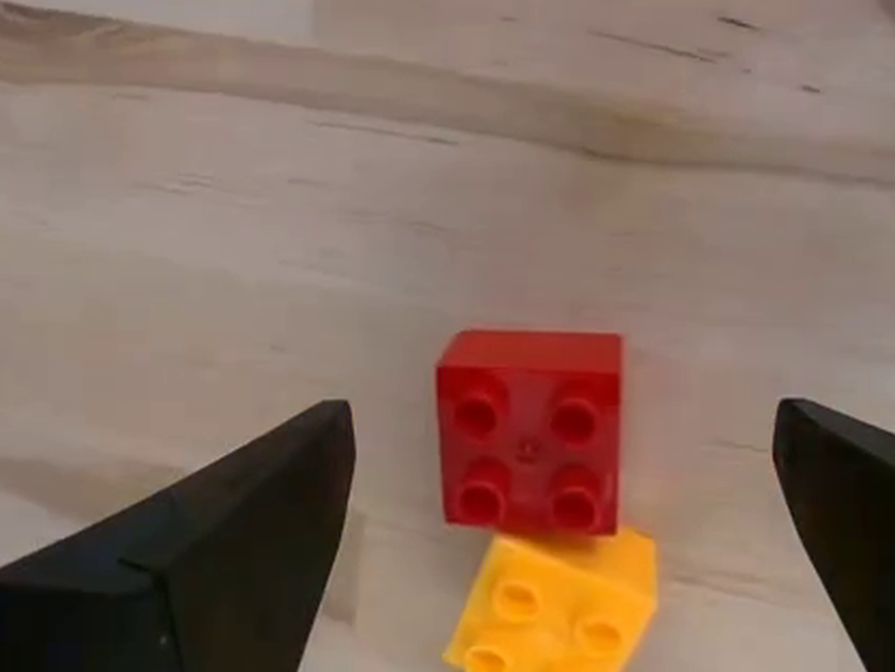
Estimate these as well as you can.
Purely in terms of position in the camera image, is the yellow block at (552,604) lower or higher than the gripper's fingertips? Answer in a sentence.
In the camera image, the yellow block at (552,604) appears lower than the gripper's fingertips.
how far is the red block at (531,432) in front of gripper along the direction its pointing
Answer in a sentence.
Along where the gripper points, the separation between its tips and the red block at (531,432) is 10 mm.
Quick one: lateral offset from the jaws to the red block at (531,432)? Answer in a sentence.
The side-to-side move that centers the gripper on the red block at (531,432) is 6 mm left.
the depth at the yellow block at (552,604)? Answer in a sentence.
From the lens, the yellow block at (552,604) is about 129 mm away.
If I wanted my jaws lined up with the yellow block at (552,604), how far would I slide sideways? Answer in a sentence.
The left-right offset of the yellow block at (552,604) with respect to the end effector is 2 mm left.
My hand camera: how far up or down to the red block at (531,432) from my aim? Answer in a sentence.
On the wrist cam picture, the red block at (531,432) is away from where the fingers aim, vertically, by 7 mm down.
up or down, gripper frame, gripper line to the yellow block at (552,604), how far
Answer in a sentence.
In the gripper frame, the vertical correction needed to align with the yellow block at (552,604) is 41 mm down.
